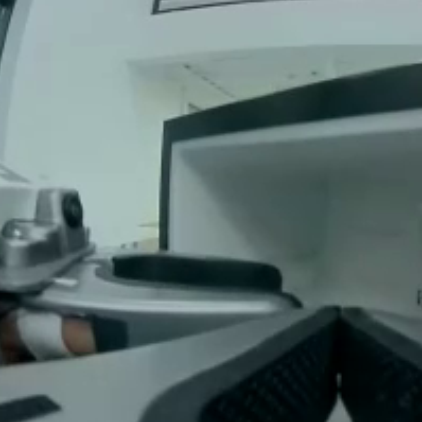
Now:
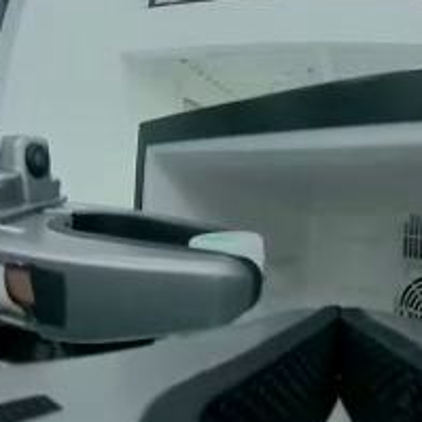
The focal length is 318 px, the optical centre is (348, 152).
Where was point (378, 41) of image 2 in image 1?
[382, 42]
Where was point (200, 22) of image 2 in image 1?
[204, 27]
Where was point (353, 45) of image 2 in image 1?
[356, 47]
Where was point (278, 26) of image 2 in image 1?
[282, 30]
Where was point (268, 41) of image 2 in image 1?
[272, 45]
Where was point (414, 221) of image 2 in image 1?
out of view
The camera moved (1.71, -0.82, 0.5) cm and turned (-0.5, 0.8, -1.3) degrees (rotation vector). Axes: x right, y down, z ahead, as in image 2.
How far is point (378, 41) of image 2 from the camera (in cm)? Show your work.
Same point in image 1: (382, 42)
Lens distortion: small
Corrected for the turn = (382, 42) rotated by (0.5, -0.8, 1.3) degrees = (380, 40)
Shift in x = 380 - 378 = 2 px, too small to triangulate
Depth ≈ 261.4 cm
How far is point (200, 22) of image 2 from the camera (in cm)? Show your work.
Same point in image 1: (204, 27)
Lens distortion: too large to triangulate
Depth ≈ 268.6 cm
